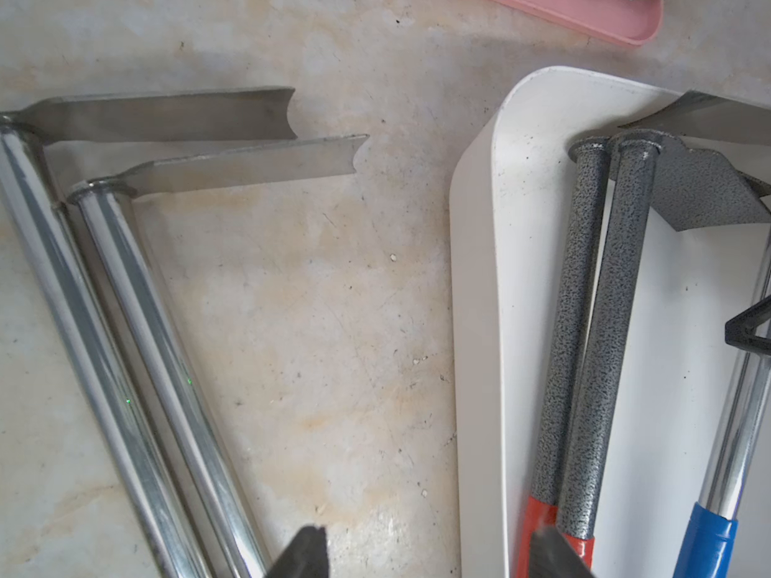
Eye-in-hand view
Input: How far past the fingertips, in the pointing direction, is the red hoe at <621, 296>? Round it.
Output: roughly 16 centimetres
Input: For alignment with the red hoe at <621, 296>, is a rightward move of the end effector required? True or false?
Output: true
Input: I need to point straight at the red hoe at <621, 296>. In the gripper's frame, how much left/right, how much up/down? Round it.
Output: right: 13 centimetres and down: 3 centimetres
